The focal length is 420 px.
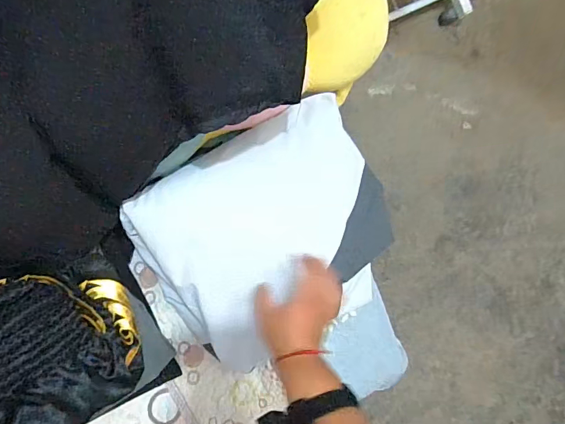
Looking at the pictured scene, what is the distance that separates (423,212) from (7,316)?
1.094 metres

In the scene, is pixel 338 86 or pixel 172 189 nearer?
pixel 172 189

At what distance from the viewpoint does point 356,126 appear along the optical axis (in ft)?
4.133

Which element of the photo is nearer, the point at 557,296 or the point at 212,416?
the point at 212,416

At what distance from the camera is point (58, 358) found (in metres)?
0.479

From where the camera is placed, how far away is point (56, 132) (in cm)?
49.8

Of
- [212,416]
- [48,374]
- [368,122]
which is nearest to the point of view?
[48,374]

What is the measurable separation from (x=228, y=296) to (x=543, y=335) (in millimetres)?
1213

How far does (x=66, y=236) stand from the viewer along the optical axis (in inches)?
20.39

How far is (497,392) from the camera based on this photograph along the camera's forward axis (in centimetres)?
135.2

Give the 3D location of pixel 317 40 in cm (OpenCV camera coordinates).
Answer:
(4.7, -24.8, 64.4)

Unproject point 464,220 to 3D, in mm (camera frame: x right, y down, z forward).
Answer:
(536, 31, 1323)

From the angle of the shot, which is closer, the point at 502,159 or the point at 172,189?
the point at 172,189

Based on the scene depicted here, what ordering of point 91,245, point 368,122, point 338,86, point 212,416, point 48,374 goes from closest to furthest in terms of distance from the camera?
point 48,374
point 91,245
point 212,416
point 338,86
point 368,122

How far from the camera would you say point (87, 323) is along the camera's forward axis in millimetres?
510

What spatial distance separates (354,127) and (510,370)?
0.892 m

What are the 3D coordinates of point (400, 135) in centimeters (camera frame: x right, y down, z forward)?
(31.7, -20.5, 121.5)

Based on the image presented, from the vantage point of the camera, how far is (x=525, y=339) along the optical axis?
4.438ft

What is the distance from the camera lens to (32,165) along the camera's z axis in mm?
496

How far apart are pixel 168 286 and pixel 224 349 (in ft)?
0.399

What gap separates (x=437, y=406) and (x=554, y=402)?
1.389 ft

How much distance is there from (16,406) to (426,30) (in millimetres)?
1348

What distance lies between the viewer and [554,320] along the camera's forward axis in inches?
54.12
